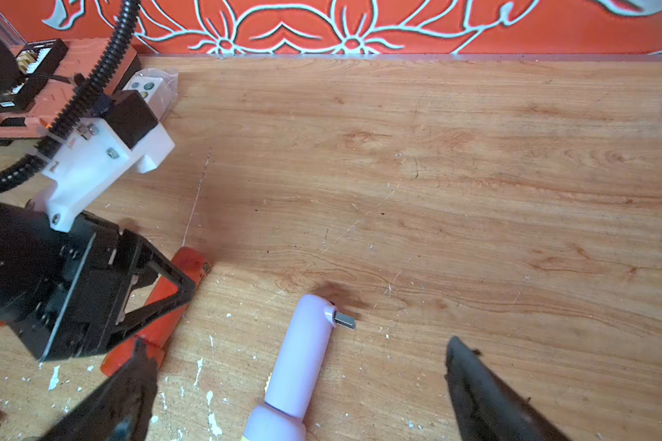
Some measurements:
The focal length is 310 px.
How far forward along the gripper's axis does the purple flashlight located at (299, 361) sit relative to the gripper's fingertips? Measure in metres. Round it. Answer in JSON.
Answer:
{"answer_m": 0.10}
